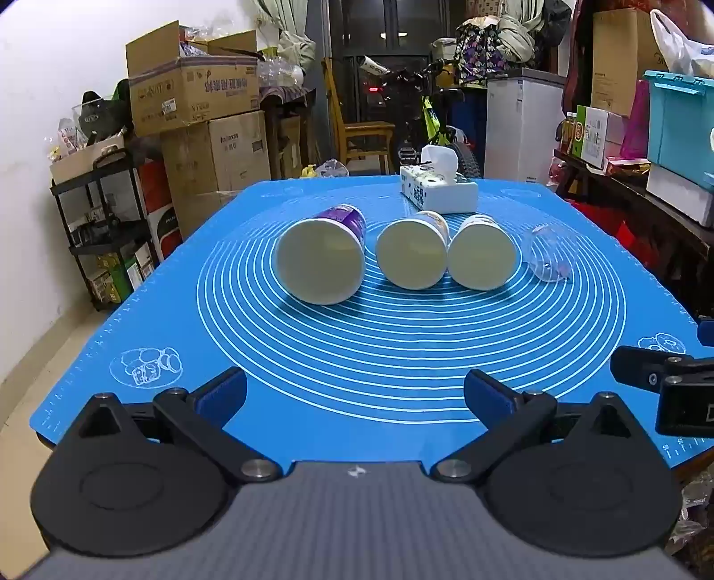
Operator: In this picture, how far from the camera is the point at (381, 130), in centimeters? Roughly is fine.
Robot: 197 centimeters.
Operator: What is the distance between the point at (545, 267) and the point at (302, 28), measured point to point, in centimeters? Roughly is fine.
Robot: 204 centimeters.
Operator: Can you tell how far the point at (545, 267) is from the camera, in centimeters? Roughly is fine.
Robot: 34 centimeters.
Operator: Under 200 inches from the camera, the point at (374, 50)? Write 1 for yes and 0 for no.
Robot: 1
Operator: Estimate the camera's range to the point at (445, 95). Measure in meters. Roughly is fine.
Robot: 0.97 meters.
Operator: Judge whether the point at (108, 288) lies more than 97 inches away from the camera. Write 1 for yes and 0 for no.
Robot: 0
